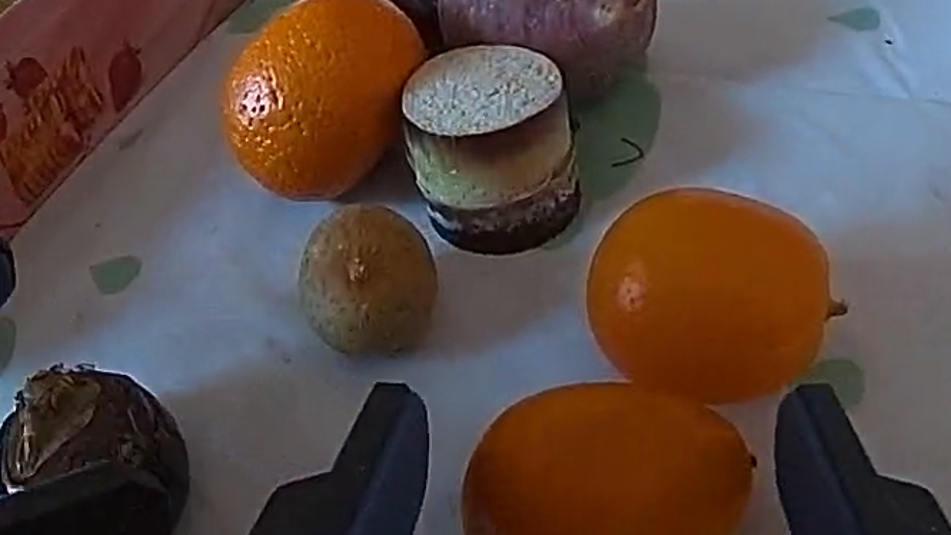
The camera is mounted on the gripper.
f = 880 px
**Question:** Which edge of the image, left or right, should be trimmed inward to remove the small green-brown round fruit at (366, 266) while keeping the small orange fruit at (597, 499)? Return JSON.
**Answer:** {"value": "left"}

**Question:** Measuring how far the small green-brown round fruit at (366, 266) is from the small orange fruit at (597, 499), with the tape's end hooked on the small green-brown round fruit at (366, 266), which way does the tape run across the photo: right or left? Return JSON.
**Answer:** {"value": "right"}

